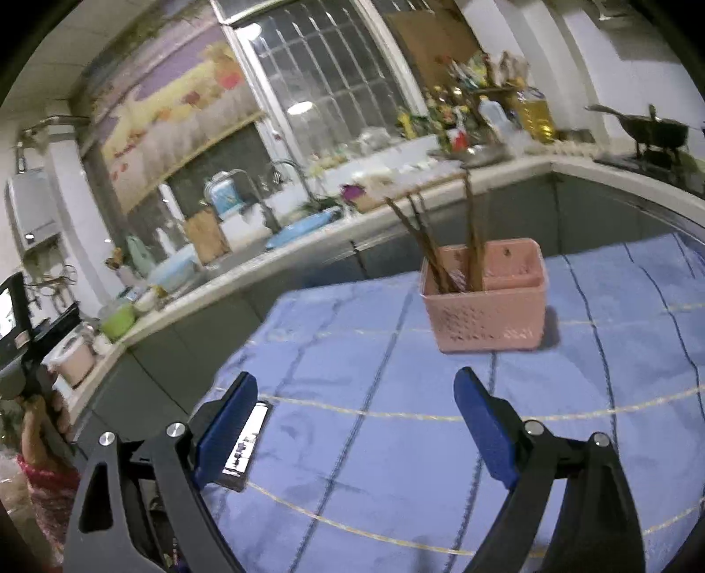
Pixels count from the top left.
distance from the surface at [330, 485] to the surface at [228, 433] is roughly 255 millimeters
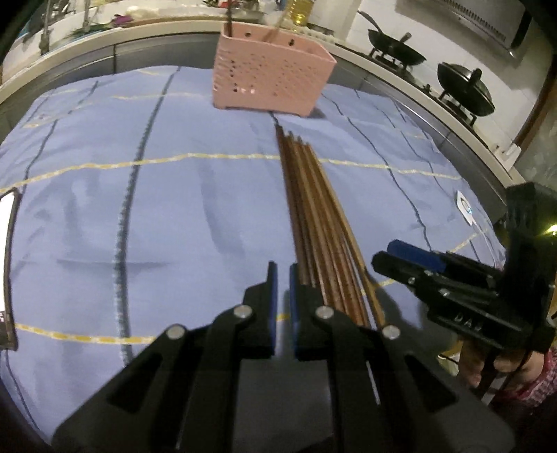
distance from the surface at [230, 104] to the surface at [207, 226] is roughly 193 millimeters
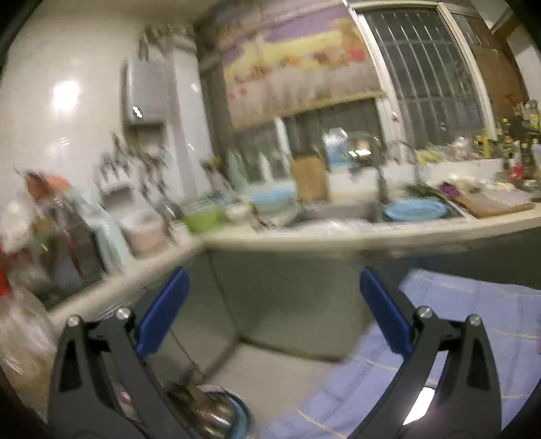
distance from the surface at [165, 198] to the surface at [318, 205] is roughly 974 millimeters
